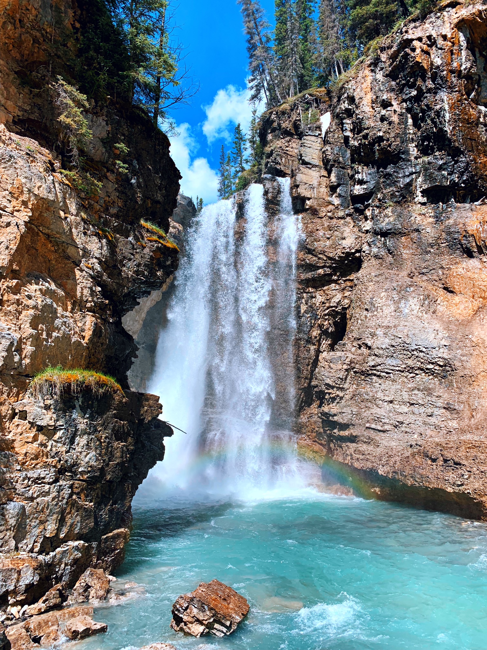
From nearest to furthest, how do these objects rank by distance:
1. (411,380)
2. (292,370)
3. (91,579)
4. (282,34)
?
(91,579) < (411,380) < (292,370) < (282,34)

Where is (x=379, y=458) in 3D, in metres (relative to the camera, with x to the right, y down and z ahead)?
(5.10, 5.00, 15.28)

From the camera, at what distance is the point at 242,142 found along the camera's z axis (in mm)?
47625

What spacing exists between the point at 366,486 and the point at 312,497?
220cm

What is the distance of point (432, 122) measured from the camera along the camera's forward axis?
18.7 metres

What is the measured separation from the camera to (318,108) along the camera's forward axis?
28000 millimetres

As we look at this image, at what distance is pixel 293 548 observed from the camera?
35.3ft

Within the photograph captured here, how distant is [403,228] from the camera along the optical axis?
18.9 metres

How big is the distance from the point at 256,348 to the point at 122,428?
42.0 feet

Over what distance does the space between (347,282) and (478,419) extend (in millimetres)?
9116

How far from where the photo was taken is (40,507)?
777cm

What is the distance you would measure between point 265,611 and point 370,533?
511 centimetres

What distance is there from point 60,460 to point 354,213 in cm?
1827

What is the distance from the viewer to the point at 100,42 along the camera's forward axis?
12.6 meters

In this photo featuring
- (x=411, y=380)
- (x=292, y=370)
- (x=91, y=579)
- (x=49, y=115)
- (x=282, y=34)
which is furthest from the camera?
(x=282, y=34)

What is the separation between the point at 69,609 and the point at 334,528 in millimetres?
7657

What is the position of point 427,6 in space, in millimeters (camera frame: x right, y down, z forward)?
(10206, -17630, 22578)

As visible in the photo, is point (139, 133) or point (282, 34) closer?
point (139, 133)

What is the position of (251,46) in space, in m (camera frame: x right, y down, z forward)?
(0.79, -26.04, 38.12)

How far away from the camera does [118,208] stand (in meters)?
12.7

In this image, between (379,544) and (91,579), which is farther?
(379,544)

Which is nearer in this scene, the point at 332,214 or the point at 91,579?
the point at 91,579

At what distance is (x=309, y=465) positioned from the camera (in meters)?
19.3
